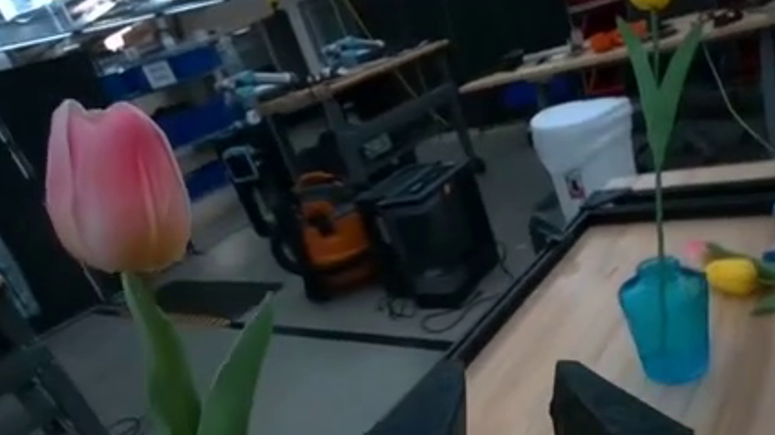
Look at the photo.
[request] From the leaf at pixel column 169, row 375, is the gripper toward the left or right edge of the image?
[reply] right
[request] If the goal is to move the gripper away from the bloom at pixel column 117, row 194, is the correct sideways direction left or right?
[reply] right
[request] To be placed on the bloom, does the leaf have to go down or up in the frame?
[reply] up
